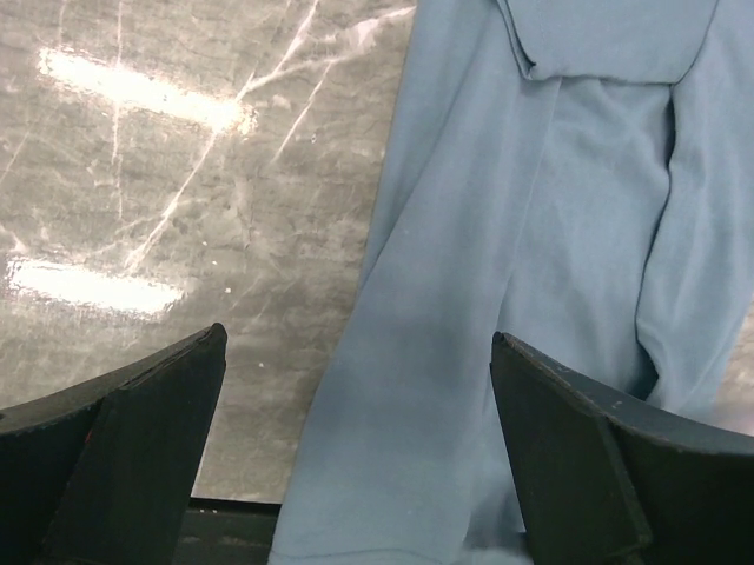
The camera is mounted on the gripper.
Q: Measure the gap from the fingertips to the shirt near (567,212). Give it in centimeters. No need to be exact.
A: 19 cm from the fingertips.
